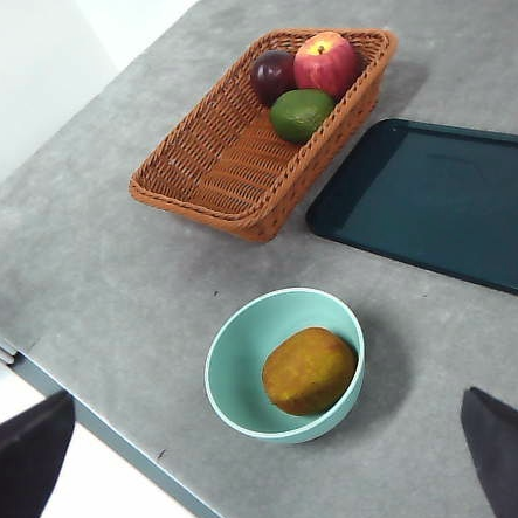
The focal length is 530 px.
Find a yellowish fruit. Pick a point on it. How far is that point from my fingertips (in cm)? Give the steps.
Where the fingertips would meet: pixel (272, 405), depth ≈ 12.3 cm
Yellowish fruit: pixel (309, 371), depth ≈ 37.2 cm
Ahead = object depth − fingertip depth = 37.2 − 12.3 = 24.9 cm
Right of the fingertips ≈ 2.8 cm
Down from the fingertips ≈ 3.5 cm
Straight-line distance = √(ahead² + right² + down²) = √(24.9² + 2.8² + 3.5²) = 25.3 cm
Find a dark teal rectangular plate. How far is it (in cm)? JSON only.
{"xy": [481, 211], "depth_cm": 45.4}
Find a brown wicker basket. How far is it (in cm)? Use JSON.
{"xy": [235, 164], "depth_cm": 60.7}
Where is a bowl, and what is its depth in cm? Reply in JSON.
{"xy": [241, 368], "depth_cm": 41.5}
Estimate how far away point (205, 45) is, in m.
0.836
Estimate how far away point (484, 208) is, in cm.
45.4
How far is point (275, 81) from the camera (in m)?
0.588
